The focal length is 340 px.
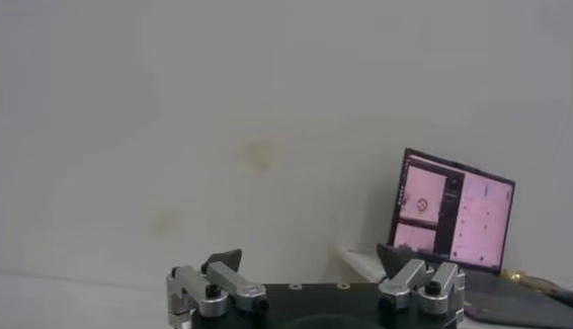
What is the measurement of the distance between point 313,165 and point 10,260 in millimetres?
609

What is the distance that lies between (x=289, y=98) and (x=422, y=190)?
35.7cm

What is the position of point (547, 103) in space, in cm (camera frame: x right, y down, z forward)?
(71.9, -16.7, 89.9)

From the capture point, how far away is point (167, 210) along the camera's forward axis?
2.277 feet

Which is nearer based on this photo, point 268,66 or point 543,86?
point 268,66

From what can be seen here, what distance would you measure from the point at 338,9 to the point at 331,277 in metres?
0.616

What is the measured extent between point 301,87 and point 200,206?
0.336 meters

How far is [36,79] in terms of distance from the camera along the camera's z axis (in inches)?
24.04

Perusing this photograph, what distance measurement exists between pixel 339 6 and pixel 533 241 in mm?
822

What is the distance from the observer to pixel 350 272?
75.1cm

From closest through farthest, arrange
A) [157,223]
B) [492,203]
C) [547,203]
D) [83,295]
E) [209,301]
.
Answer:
[209,301] < [83,295] < [157,223] < [492,203] < [547,203]

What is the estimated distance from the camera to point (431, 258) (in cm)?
73.2

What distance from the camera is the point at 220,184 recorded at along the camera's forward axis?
717 mm

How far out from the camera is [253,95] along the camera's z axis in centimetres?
72.5

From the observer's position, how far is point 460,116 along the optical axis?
84.0cm

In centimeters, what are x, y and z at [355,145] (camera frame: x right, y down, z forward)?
(16.3, -4.5, 78.2)

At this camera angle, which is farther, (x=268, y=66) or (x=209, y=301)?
(x=268, y=66)

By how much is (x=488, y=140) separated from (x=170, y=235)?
0.816m

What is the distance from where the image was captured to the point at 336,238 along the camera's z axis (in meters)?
0.781

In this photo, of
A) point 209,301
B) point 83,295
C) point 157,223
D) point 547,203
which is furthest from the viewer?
point 547,203

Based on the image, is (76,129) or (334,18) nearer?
(76,129)

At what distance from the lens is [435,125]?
0.826 metres

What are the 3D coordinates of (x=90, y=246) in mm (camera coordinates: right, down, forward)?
(-382, 160, 660)
